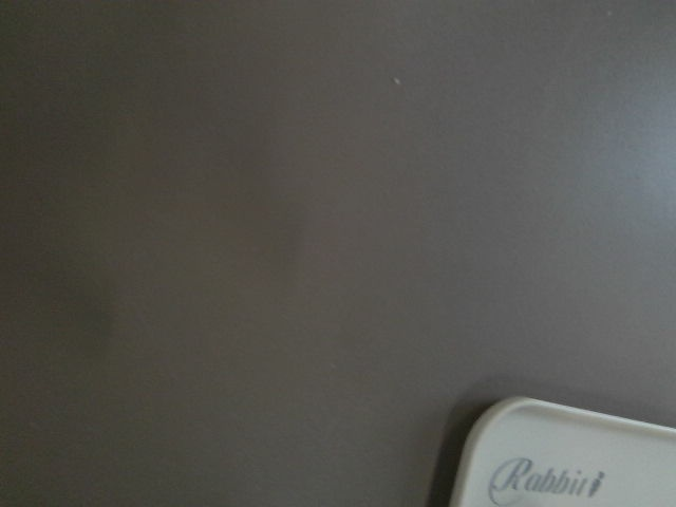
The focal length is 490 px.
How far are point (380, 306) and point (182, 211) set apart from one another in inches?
3.83

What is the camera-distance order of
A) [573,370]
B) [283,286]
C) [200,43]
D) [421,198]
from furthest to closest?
[573,370] > [421,198] > [283,286] > [200,43]

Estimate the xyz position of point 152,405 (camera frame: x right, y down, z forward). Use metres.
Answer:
(-0.073, 0.059, 0.194)

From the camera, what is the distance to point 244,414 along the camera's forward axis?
20.8cm

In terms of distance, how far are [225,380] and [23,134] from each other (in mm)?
117

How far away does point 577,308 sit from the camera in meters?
0.276

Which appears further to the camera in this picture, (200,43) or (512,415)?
(512,415)

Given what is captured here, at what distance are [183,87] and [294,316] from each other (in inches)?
4.00

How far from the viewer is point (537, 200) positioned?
0.838 feet

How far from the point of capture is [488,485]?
0.821 feet

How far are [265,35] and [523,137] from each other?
0.136m

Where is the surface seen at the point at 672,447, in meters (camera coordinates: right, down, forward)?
(0.207, 0.119, 0.303)

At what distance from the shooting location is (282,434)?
215 millimetres

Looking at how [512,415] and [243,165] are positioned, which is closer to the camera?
[243,165]

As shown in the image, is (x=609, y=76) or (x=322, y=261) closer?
(x=322, y=261)

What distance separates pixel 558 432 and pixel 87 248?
247 millimetres

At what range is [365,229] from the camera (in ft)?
0.723

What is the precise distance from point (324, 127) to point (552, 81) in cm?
12.9

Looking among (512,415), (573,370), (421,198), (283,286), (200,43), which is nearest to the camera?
(200,43)

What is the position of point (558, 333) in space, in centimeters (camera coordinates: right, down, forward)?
(12.1, 4.2, 27.1)

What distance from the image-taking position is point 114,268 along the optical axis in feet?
0.600

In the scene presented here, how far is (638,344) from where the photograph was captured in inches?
11.70

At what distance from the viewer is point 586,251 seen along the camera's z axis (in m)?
0.274
